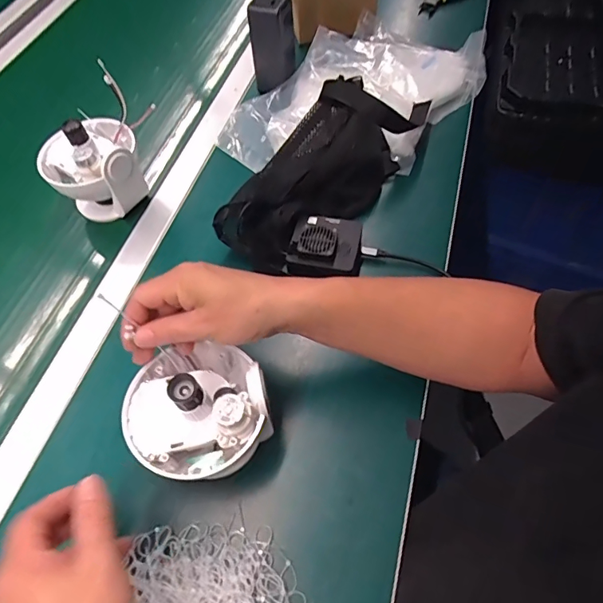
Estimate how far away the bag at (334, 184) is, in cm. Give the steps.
Edge pixels: (384, 102), (249, 263)
True span ≈ 25.6 cm
Span in the image = √((384 - 249)² + (263 - 102)²) = 210 px
Focal length ≈ 460 px
Depth = focal length · true span / span in the image = 460 · 25.6 / 210 = 56.1 cm
